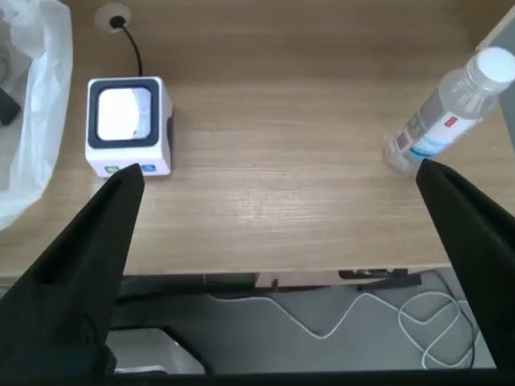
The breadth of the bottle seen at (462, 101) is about 50 mm.
